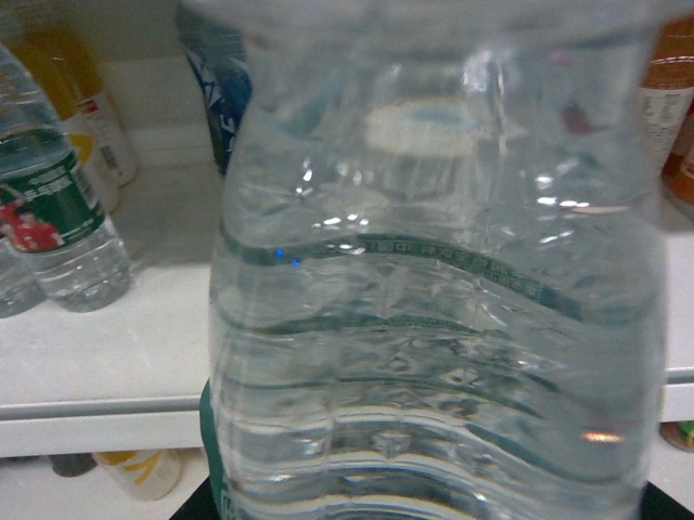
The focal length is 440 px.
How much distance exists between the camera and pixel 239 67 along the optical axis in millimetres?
316

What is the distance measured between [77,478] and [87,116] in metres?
0.440

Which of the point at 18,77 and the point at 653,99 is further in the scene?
the point at 653,99

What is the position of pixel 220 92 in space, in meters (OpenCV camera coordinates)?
(-0.120, -0.159, 0.383)

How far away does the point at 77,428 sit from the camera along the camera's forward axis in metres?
0.276

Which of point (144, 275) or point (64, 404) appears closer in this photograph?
point (64, 404)

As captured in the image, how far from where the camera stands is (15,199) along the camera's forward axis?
0.267 meters

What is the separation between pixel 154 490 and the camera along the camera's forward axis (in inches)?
19.24

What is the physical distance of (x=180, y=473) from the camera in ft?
1.724

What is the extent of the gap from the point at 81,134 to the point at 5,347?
0.209 m

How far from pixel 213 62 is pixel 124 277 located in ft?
0.639

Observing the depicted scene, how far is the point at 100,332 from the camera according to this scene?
324 mm

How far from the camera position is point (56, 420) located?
10.79 inches

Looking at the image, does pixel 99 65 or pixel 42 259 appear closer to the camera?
pixel 42 259

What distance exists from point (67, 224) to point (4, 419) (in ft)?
0.435

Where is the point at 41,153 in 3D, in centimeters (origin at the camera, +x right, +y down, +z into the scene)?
(-19.5, -7.3, 26.7)

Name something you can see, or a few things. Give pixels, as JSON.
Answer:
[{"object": "water bottle", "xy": [434, 304]}]

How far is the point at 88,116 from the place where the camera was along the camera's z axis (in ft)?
1.419
